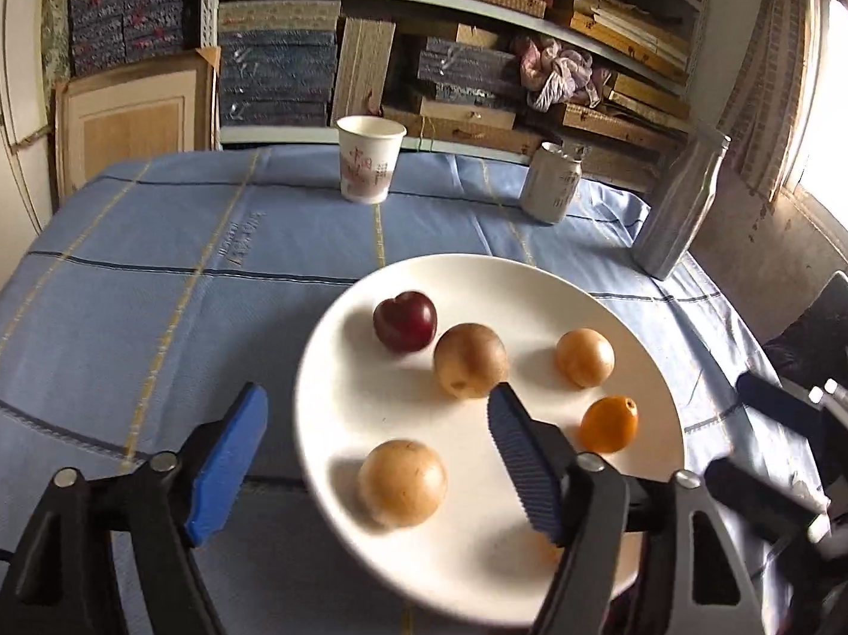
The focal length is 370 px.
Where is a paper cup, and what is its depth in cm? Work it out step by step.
Location: (370, 168)
Opposite edges: (339, 161), (398, 157)
Apparent span = sqrt((398 - 339)^2 + (161 - 157)^2) = 59 px
True span: about 6.2 cm
Depth = focal length * true span / apparent span = 370 * 6.2 / 59 = 38.9 cm
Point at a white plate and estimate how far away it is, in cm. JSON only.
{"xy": [514, 284], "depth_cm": 28.1}
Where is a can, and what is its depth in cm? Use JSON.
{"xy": [551, 190], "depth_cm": 38.9}
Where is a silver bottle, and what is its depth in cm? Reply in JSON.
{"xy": [678, 207], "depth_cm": 32.0}
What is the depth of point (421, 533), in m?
0.152
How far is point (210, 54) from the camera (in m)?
0.862
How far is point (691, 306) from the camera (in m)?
0.339
